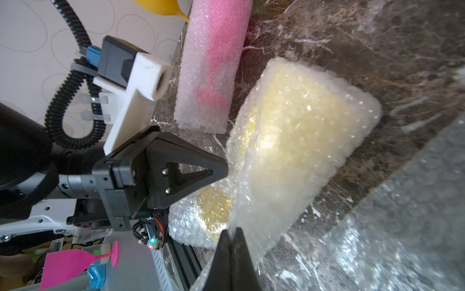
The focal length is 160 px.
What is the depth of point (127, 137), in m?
0.153
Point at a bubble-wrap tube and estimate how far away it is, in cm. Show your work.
Location: (214, 57)
Edges: (181, 57), (237, 68)
Size in pixels = sqrt((237 - 181)**2 + (68 - 57)**2) = 57 px
True size ~ 8.9 cm
Distance = focal length * true size / size in pixels = 160 * 8.9 / 57 = 25.0 cm
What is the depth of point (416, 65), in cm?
13.9
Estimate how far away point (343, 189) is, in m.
0.159
